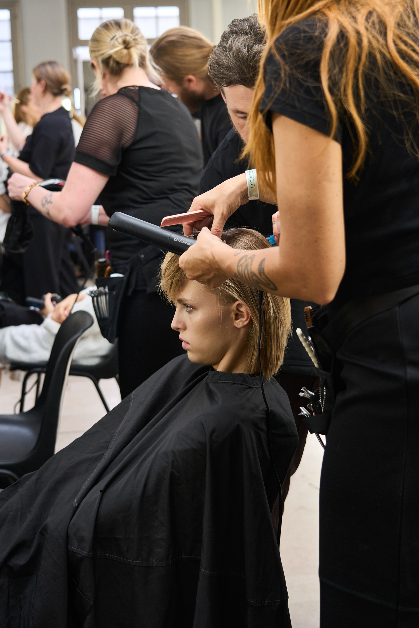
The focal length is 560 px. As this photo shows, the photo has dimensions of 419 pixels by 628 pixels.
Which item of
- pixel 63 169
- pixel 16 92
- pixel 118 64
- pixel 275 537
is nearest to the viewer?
pixel 275 537

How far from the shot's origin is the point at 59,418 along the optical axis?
67.2 inches

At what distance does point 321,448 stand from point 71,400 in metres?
1.54

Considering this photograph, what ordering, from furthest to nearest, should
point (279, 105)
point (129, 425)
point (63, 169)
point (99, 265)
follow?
point (63, 169) → point (99, 265) → point (129, 425) → point (279, 105)

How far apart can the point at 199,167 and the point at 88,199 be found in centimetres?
44

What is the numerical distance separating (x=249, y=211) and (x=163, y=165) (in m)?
0.51

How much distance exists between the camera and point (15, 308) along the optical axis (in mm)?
2814

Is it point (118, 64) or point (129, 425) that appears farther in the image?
point (118, 64)

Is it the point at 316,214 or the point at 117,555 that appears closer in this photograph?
the point at 316,214

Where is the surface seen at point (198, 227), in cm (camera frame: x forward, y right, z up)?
(117, -2, 18)

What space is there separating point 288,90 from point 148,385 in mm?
957

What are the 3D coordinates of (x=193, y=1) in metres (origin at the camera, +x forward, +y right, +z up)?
(8.61, -0.25, 4.79)

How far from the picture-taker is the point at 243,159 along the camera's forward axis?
141cm

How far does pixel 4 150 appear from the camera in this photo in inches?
128

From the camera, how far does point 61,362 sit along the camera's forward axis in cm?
172

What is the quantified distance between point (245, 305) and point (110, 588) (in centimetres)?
65

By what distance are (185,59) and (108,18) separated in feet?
25.3

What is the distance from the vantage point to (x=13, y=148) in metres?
5.05

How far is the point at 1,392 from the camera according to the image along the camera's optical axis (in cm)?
347

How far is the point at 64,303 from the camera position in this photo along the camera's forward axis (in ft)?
8.45

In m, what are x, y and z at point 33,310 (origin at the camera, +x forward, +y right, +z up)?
(2.86, -0.89, 0.02)

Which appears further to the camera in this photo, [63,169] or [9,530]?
[63,169]

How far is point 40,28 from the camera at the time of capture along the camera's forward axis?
8.36 meters
